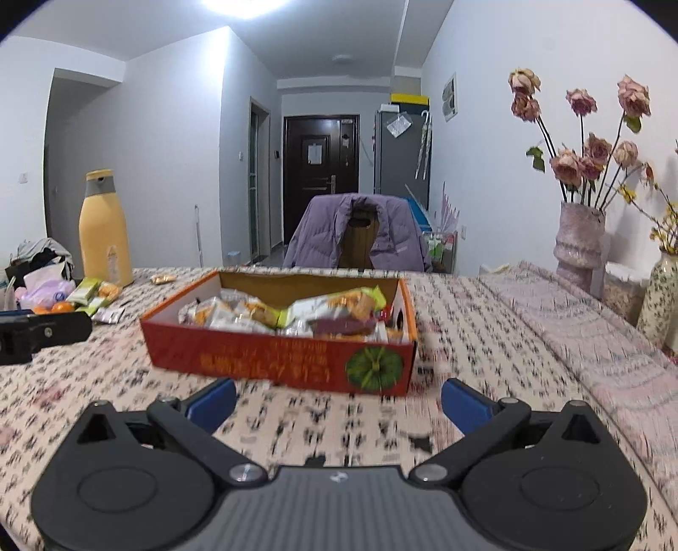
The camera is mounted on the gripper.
Operator: Which has the lower depth value, point (178,141) or the purple jacket at (400,229)?
Robot: purple jacket at (400,229)
Operator: Which has the lower depth value, the tall yellow bottle at (104,229) or the red-orange cardboard box at (271,360)?
Robot: red-orange cardboard box
Operator: Which has the lower depth value, point (190,215) or point (290,396)?
Robot: point (290,396)
Operator: Which has the lower depth value, point (454,235) or point (214,458)?
Robot: point (214,458)
Operator: Which has the lower depth value, point (271,191) or point (389,410)?
Robot: point (389,410)
